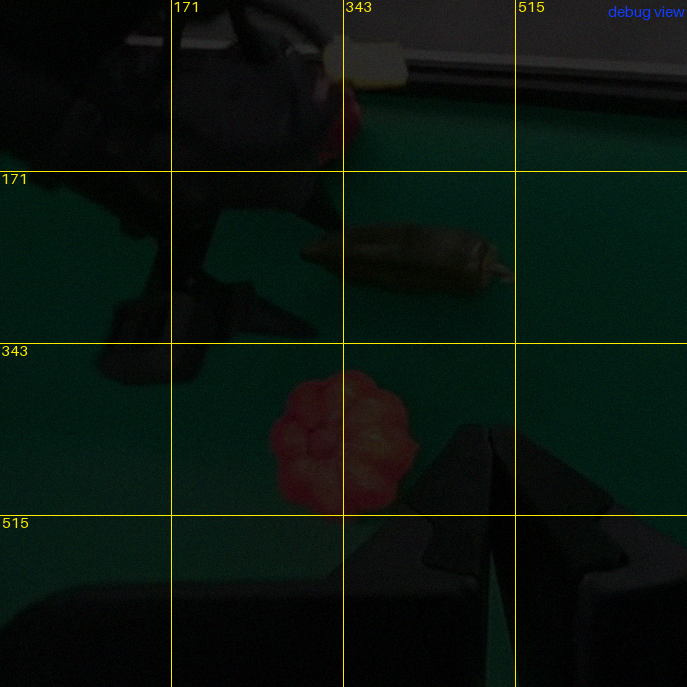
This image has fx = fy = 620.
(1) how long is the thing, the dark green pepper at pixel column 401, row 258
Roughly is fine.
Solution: about 13 centimetres
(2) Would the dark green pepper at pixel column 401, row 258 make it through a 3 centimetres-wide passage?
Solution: no
